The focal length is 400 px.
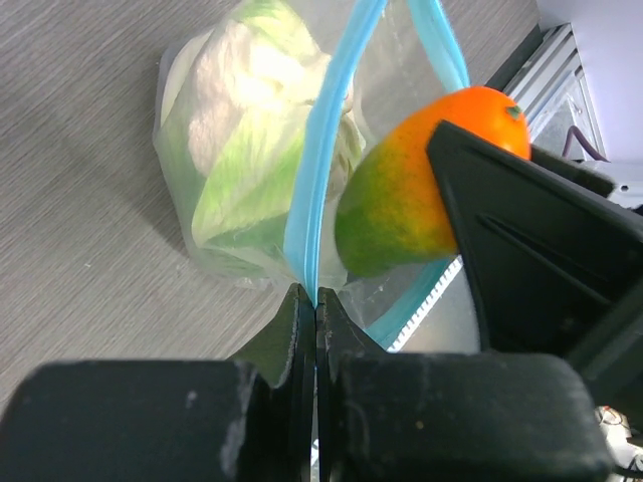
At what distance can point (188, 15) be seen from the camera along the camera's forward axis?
0.316 m

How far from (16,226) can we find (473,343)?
0.579 metres

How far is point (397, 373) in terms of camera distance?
0.109ft

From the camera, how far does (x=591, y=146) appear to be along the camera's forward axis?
66.9cm

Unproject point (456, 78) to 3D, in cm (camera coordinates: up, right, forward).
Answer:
(6.9, 5.6, 16.3)

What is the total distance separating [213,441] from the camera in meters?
0.030

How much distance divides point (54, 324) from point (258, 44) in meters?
0.264

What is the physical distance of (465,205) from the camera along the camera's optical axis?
0.456ft

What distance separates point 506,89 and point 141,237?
1.690 feet

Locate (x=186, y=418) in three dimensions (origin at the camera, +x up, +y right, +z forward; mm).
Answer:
(-14, -11, 31)

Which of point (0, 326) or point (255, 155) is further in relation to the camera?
point (0, 326)

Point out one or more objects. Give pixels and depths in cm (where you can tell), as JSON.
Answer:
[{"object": "zipper", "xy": [319, 162], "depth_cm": 12.4}, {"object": "zip-top bag", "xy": [216, 256]}, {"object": "cabbage", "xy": [246, 131], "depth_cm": 17.9}]

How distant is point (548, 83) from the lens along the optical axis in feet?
1.935

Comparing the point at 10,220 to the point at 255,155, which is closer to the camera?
the point at 255,155

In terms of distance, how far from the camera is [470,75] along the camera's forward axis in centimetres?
49.9

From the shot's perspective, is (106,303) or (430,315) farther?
(430,315)

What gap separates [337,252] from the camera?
0.658 ft

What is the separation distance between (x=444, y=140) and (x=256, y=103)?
0.092 metres
